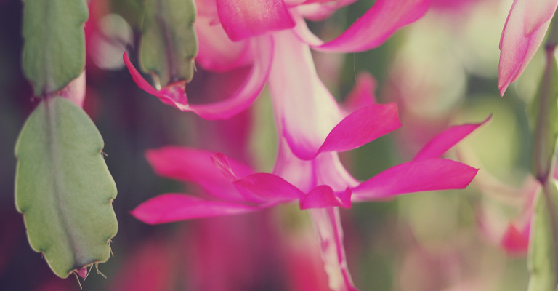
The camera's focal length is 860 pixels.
- Tell me how long the flat cactus segment @ (x=65, y=187) is, end to end.
a) 0.017 meters
b) 0.037 meters
- b
- For my lab report, what is the width of the flat cactus segment @ (x=65, y=187)?
a) 0.021 meters
b) 0.044 meters
- a
- How far does the camera sit from the flat cactus segment @ (x=65, y=187)?
a) 0.179 meters
b) 0.039 meters
c) 0.381 meters
d) 0.084 meters
- a
- How far does the camera sit from the pink petal @ (x=225, y=104)?
a) 0.096 meters
b) 0.048 meters
c) 0.194 meters
- c
